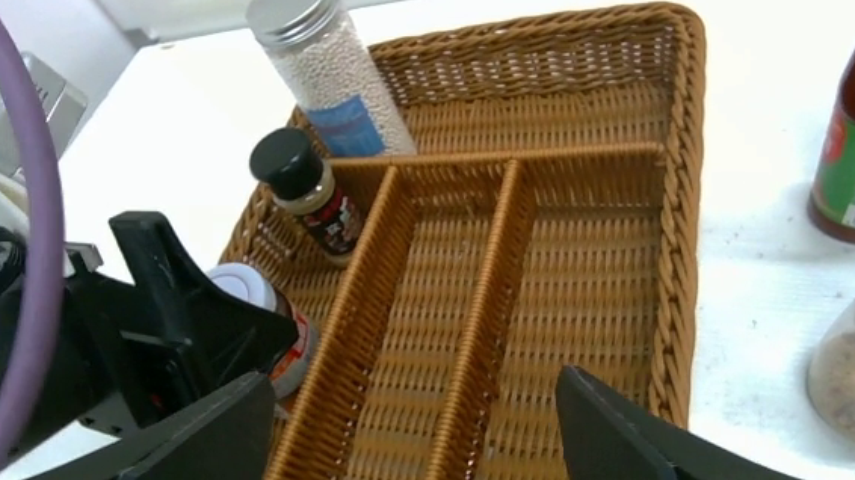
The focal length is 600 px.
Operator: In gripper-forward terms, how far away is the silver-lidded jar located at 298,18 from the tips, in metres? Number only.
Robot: 0.262
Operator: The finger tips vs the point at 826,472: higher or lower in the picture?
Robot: Higher.
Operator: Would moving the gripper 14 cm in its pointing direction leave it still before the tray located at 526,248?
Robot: Yes.
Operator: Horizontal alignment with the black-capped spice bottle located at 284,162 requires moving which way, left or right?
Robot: left
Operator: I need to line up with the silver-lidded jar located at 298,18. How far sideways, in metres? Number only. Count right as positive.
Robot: -0.070
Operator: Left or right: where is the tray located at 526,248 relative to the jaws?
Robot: right
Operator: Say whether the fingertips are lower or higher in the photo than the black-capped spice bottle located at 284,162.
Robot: Lower.
